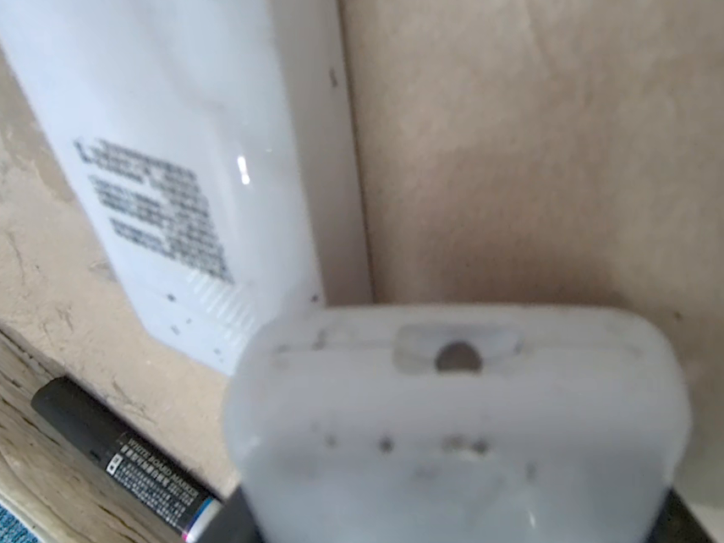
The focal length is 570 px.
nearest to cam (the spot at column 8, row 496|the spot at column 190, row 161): spot at column 190, row 161
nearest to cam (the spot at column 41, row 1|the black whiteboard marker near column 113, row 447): spot at column 41, row 1
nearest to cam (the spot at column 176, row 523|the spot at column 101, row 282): spot at column 101, row 282
